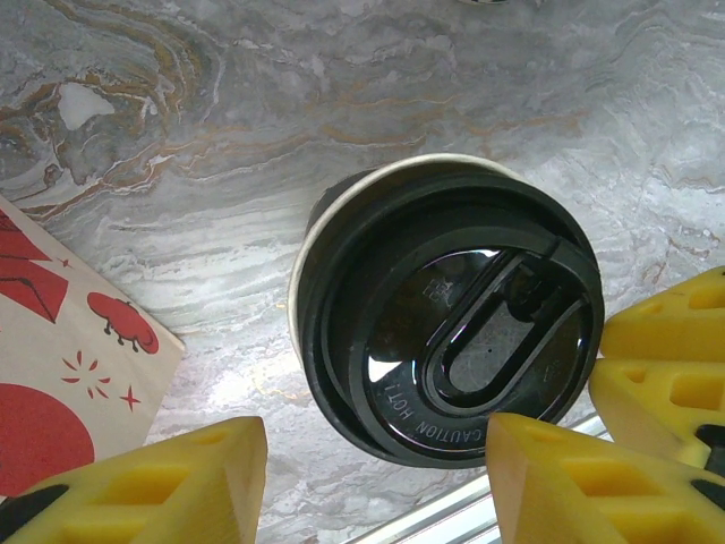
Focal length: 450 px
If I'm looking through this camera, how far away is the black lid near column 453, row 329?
10.8 centimeters

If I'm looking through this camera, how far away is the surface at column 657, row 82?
24.3 centimeters

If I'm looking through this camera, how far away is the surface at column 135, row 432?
15.7 centimeters

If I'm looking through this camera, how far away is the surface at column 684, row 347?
12.3 centimeters

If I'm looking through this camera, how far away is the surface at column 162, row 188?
20.8 centimeters

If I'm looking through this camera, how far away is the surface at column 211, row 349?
23.5 centimeters

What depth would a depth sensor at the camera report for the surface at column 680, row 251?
27.8 centimeters

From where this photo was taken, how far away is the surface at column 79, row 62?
18.7 centimeters

